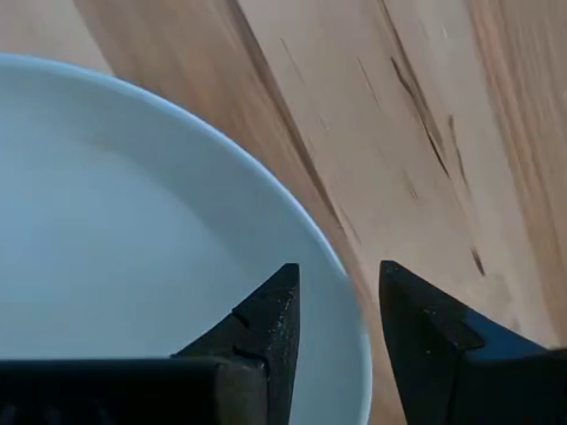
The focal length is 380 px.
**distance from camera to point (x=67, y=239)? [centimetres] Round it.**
14 centimetres

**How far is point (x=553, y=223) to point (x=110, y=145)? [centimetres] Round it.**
14 centimetres

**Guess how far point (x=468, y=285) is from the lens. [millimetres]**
132 millimetres

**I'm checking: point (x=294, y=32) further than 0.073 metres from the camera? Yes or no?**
yes

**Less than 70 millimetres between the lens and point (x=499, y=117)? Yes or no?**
no

